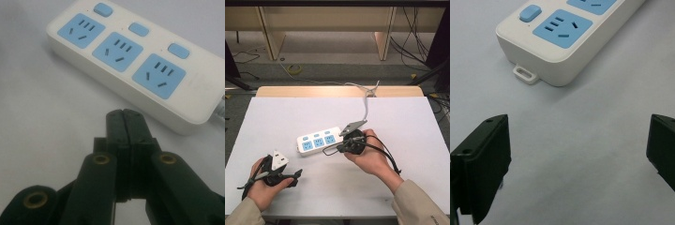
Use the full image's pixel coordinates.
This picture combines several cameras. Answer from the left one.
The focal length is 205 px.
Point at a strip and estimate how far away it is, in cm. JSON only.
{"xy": [141, 66], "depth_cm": 17.2}
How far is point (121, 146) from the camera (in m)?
0.08
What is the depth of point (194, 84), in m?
0.16
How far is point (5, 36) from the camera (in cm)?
22.7
